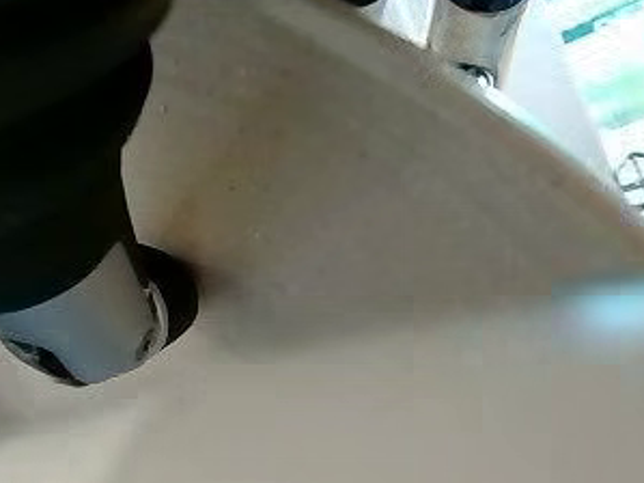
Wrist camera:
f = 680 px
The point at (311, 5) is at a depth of 9.6 cm.
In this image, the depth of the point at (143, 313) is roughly 10.8 cm.
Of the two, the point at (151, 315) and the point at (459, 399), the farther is the point at (459, 399).
